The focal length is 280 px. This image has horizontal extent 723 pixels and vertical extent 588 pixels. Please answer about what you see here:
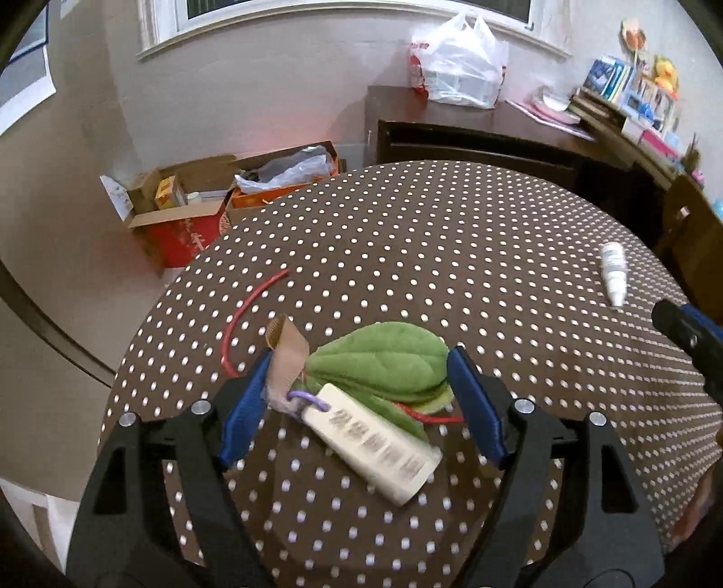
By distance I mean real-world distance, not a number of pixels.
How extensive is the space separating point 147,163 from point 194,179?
0.28 metres

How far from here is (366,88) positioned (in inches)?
30.78

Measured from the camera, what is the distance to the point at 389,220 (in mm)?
203

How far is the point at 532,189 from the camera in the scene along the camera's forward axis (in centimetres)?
24.8

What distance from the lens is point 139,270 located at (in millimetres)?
777

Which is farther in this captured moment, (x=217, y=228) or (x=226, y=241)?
(x=217, y=228)

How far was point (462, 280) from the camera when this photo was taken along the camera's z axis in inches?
6.69

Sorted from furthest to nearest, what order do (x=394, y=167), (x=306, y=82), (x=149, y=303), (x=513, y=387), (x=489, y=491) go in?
(x=149, y=303), (x=306, y=82), (x=394, y=167), (x=513, y=387), (x=489, y=491)

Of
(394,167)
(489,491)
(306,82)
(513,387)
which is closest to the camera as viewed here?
(489,491)

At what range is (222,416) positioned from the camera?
0.07 metres

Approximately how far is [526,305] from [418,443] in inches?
4.55

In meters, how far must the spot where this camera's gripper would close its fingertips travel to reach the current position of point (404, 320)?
0.03

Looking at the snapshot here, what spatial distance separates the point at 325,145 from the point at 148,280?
0.81m

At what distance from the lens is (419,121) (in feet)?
1.71

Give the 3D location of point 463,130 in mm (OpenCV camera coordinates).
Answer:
(220, -329, 527)

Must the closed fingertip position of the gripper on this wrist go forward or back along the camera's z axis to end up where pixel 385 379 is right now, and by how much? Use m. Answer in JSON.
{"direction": "back", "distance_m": 0.023}

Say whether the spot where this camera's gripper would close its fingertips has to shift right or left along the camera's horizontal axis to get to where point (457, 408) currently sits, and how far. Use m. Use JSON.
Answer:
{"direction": "right", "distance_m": 0.045}

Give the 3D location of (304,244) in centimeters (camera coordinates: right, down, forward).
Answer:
(-4.0, -2.4, 18.7)

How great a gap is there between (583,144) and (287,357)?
1.02 m

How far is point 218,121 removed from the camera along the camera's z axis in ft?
2.66

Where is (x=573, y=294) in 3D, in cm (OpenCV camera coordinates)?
(15.5, 1.1, 16.4)

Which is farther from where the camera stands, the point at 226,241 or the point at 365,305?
the point at 226,241

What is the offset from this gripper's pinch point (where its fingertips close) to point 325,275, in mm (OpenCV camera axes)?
(-24, -37, 39)

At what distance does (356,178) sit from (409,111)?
459mm

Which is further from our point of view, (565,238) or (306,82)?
(306,82)

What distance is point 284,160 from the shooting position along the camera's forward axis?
799mm

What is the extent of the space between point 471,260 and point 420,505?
152mm
